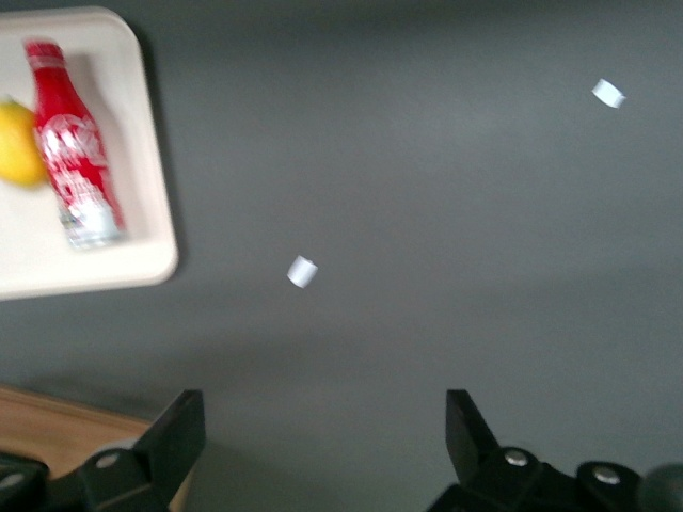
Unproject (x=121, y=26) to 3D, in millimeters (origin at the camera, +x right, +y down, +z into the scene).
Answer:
(-217, -223, 393)

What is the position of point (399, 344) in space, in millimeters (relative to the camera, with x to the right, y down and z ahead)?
(61, 100, 472)

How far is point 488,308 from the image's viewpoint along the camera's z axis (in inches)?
18.41

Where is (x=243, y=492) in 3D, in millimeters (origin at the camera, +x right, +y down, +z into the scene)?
(-126, 291, 502)

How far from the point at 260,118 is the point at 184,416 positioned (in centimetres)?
35.2

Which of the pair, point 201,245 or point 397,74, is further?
point 201,245

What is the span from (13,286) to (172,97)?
27.0 centimetres

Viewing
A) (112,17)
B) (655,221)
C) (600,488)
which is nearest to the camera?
(600,488)

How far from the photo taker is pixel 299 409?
0.483 m

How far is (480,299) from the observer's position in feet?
1.525

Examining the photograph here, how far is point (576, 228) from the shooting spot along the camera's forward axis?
1.486ft

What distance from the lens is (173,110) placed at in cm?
41.4

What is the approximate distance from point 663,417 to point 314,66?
0.585m

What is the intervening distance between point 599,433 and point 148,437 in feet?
1.861

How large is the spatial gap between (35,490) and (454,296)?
16.44 inches

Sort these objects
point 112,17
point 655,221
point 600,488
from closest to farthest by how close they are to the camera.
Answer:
point 600,488
point 112,17
point 655,221

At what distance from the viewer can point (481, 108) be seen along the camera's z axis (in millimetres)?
424

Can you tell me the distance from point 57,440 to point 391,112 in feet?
1.565

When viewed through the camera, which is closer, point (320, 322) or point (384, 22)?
point (384, 22)

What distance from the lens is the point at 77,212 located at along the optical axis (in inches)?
15.22

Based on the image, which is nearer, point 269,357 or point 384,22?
point 384,22

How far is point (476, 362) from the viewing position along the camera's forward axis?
48.0cm

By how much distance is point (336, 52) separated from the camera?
40.8 centimetres
